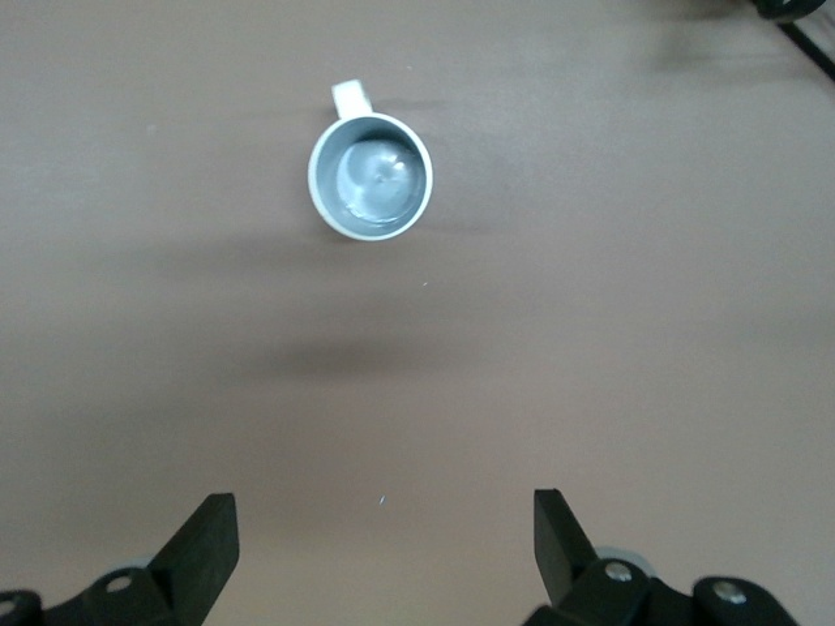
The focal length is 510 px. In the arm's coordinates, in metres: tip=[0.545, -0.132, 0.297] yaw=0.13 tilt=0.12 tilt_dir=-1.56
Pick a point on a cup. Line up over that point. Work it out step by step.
Cup: at (369, 168)
Spot straight below the gripper: (410, 302)
Gap right in the image ~ -0.032 m
Gap up in the image ~ 0.117 m
Image right, in the arm's axes = (cos(yaw), sin(yaw)) = (cos(0.13), sin(0.13)) = (0.992, 0.130)
Image up, in the arm's axes = (-sin(yaw), cos(yaw)) = (-0.130, 0.992)
Move = gap right * image right + gap up * image up = -0.032 * (0.992, 0.130) + 0.117 * (-0.130, 0.992) = (-0.047, 0.112) m
New position = tip + move = (0.545, -0.132) + (-0.047, 0.112) = (0.498, -0.020) m
Distance to move = sqrt((-0.047)**2 + 0.112**2) = 0.121 m
Lined up before moving (within 0.02 m)? 0.121 >= 0.02, so no
